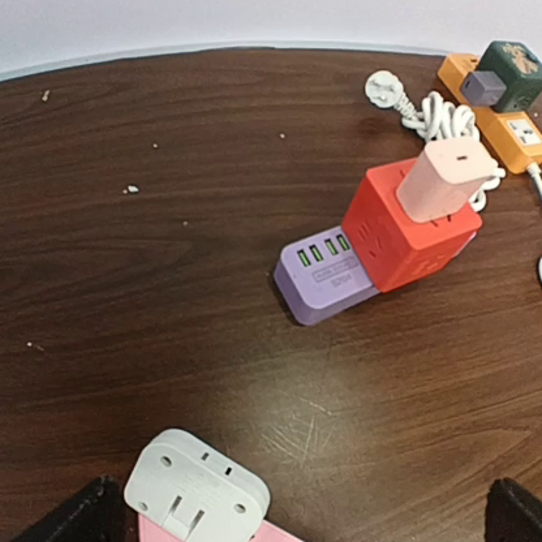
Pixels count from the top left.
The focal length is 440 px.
[request] Which way should the wrist camera pan, left or right, to bring the red cube adapter to the middle of the image?
[reply] right
[request] If some code reports x(the red cube adapter) < x(the purple power strip) for this photo, which way across the image, left or right, does its x-axis run?
[reply] left
